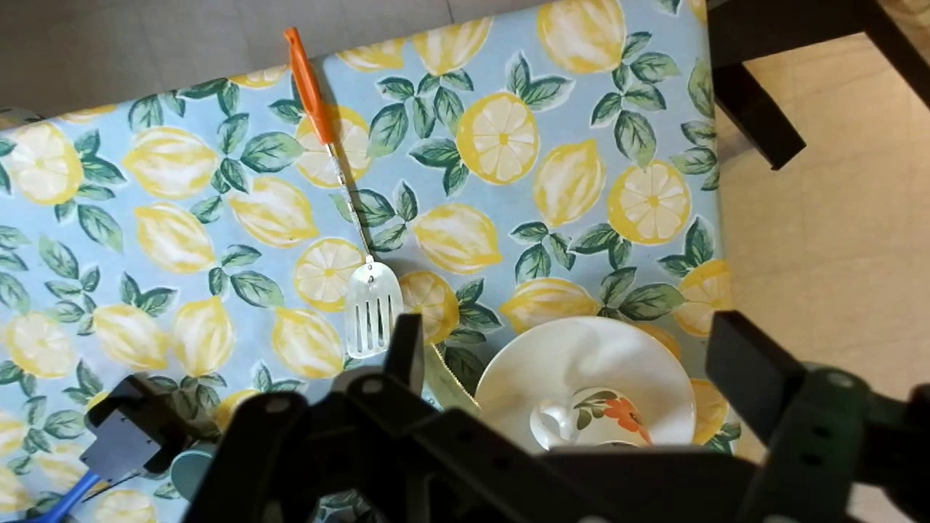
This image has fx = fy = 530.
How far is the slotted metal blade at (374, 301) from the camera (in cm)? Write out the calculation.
Physical size ≈ 9.1 cm
Edge pixels: (374, 261), (374, 355)
Size in pixels = 355 - 261 = 94 px
Depth = focal length × physical size / size in pixels = 530 × 9.1 / 94 = 51.3 cm
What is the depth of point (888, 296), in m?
1.281
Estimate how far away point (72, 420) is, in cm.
59.3
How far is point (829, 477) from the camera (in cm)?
8.0
